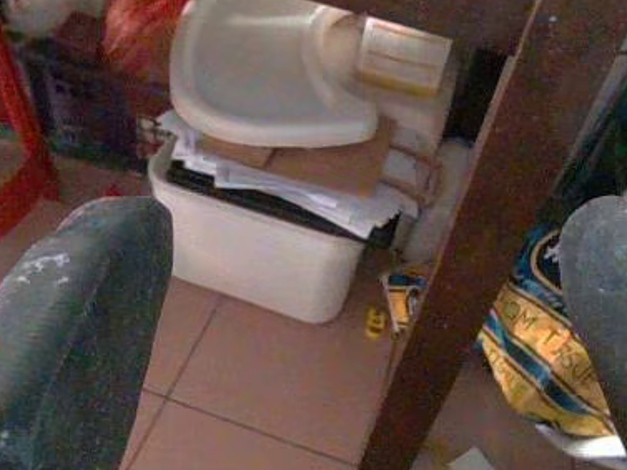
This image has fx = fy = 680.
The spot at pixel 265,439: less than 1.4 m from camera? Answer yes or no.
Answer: yes
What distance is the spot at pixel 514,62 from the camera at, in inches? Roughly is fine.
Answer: 17 in
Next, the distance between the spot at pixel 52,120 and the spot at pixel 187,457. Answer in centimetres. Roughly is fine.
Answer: 66 cm
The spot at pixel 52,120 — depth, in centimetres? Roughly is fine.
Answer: 120 cm
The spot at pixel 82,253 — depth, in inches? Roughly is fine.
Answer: 3 in
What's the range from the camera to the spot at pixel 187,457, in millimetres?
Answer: 864 mm
